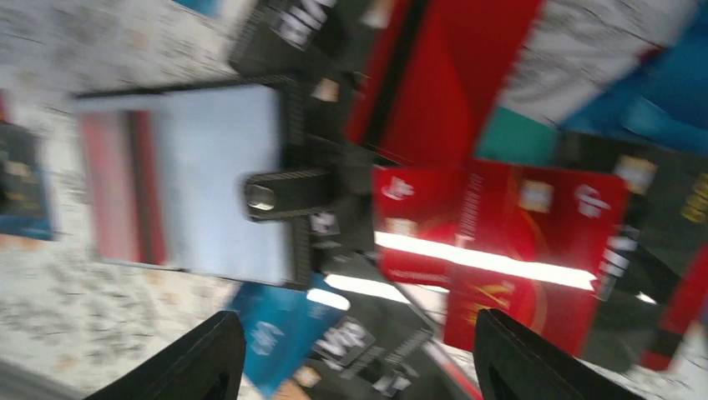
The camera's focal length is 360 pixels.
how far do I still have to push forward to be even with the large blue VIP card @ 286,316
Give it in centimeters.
approximately 7.2 cm
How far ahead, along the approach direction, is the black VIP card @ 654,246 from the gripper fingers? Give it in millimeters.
approximately 37 mm
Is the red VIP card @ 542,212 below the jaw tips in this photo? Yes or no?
no
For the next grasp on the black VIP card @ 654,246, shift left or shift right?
right
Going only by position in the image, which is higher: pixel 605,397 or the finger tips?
the finger tips
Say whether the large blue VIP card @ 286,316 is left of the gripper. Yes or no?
yes
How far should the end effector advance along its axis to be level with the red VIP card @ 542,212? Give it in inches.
approximately 2.0 in
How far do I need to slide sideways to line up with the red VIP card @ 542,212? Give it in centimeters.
right: 6.7 cm
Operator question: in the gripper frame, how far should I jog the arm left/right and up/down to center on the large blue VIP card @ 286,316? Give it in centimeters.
left: 4.0 cm, then down: 6.3 cm
